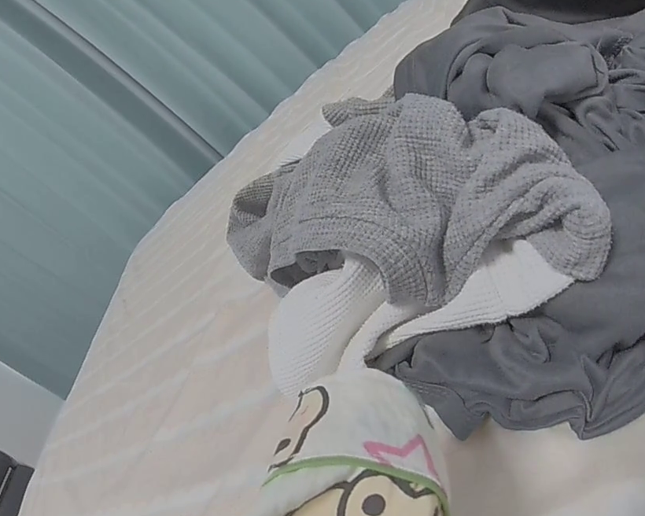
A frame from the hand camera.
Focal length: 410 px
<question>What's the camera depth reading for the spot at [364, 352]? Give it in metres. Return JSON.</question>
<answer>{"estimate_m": 0.208}</answer>
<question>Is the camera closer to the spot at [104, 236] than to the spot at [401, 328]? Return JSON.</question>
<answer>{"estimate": false}</answer>
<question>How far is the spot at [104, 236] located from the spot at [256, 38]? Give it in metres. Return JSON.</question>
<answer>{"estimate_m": 0.909}</answer>
